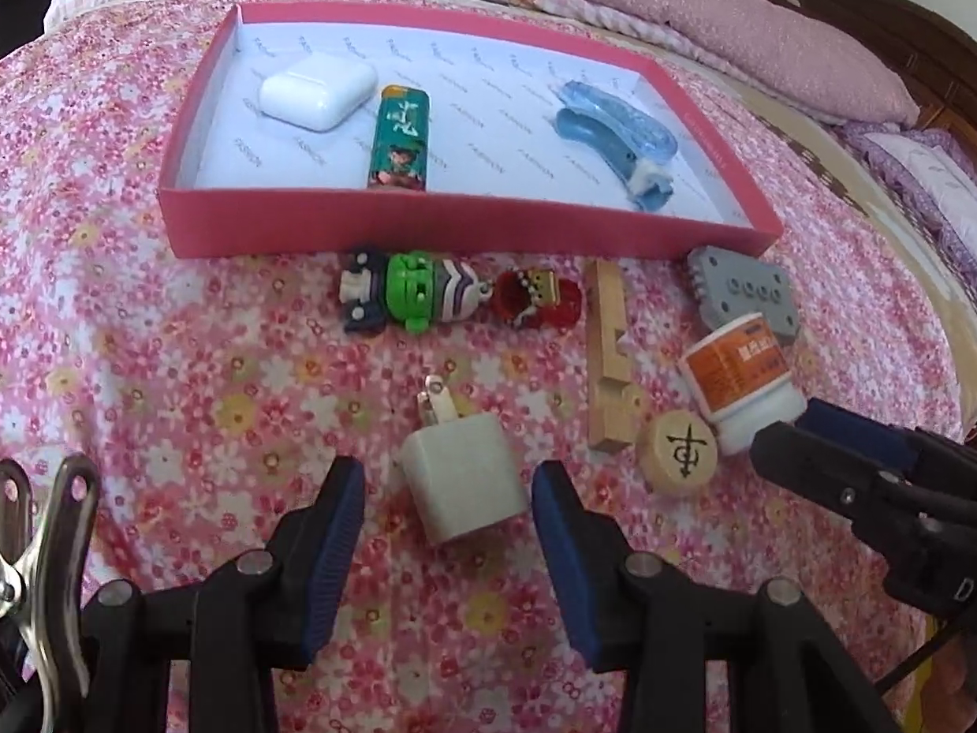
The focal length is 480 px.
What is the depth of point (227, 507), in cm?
11.7
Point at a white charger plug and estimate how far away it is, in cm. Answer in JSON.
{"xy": [460, 473], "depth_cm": 11.6}
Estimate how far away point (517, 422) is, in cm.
15.0
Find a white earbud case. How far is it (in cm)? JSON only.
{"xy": [317, 88], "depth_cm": 18.1}
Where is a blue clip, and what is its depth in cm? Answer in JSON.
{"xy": [613, 139], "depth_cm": 23.0}
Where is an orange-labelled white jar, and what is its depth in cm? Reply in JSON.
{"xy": [740, 383], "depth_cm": 14.7}
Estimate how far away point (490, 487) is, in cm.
11.5
